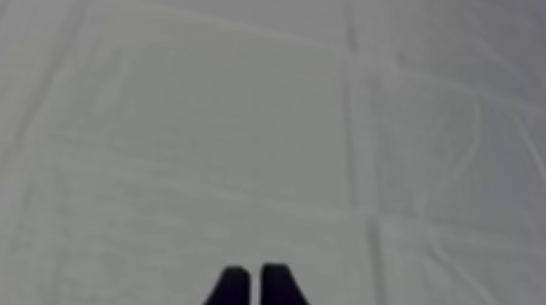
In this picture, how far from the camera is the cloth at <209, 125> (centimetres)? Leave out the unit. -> 38
